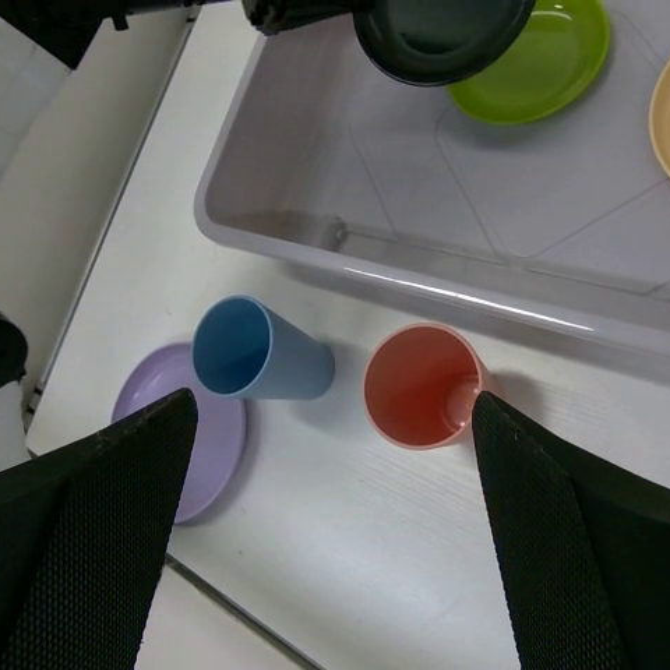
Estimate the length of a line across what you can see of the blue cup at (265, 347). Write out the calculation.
Real size ≈ 12.8 cm
Endpoints: (193, 347), (327, 347)
Size in the image = 327 − 193 = 134 px
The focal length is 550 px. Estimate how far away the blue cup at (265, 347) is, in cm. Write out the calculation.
Distance = focal length × real size / size in the image = 550 × 12.8 / 134 = 52.5 cm
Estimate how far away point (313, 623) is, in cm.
50.1
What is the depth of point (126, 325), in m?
0.715
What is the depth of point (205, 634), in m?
0.544
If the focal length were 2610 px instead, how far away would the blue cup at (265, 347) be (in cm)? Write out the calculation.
Distance = focal length × real size / size in the image = 2610 × 12.8 / 134 = 249.3 cm
